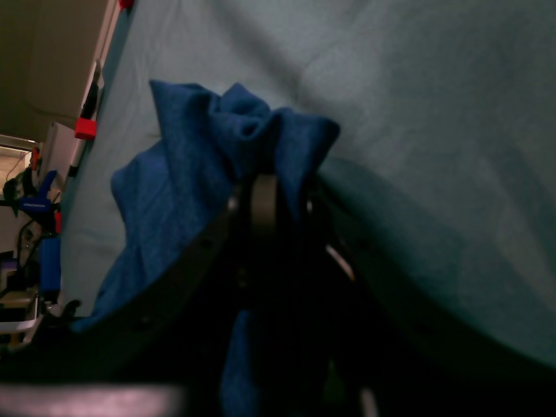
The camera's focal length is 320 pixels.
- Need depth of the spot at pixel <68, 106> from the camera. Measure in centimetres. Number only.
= 70.6
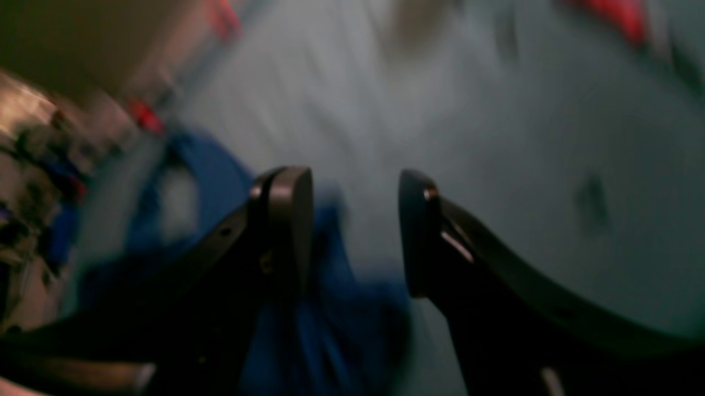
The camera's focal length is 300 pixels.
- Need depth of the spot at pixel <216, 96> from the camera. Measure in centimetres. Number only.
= 46.0
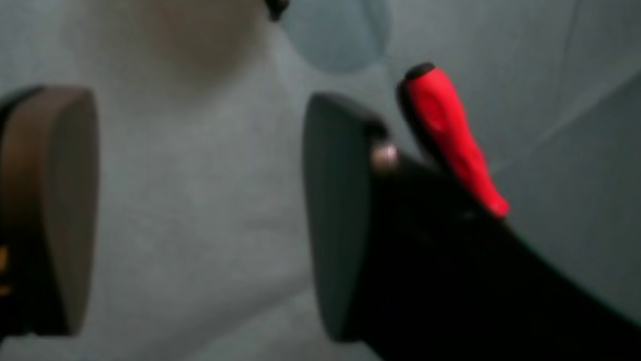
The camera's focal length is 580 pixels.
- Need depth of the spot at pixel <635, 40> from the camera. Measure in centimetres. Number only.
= 43.4
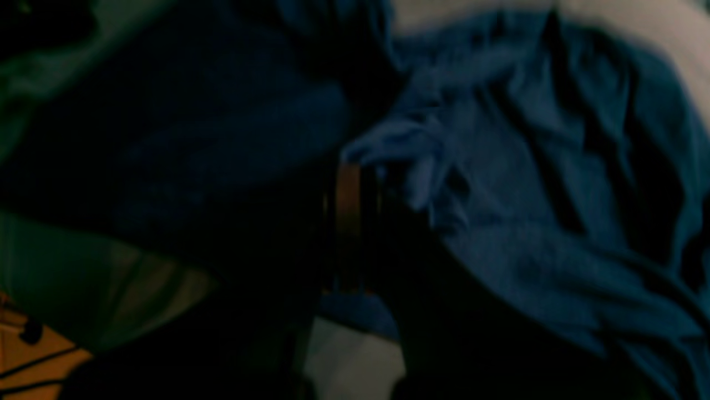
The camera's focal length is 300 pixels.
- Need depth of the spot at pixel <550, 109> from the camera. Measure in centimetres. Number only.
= 26.0
